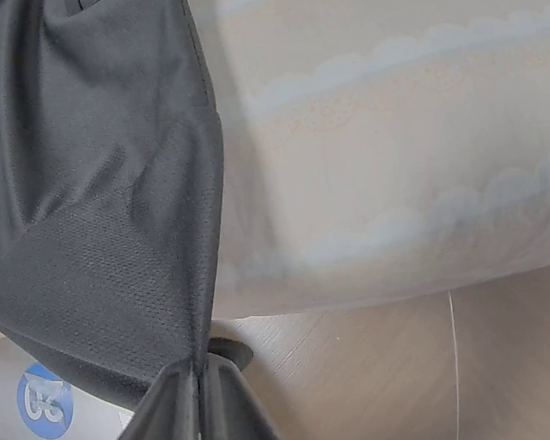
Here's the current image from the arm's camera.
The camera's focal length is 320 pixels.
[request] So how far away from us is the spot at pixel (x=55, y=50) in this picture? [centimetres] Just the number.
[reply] 17.1
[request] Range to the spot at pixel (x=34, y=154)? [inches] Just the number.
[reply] 6.1
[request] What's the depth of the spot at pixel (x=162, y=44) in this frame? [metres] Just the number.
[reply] 0.151
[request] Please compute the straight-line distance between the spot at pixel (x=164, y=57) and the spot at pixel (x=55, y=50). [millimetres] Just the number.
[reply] 100
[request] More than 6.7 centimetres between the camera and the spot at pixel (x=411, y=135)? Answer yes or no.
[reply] yes
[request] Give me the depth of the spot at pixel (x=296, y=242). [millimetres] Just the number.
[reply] 146
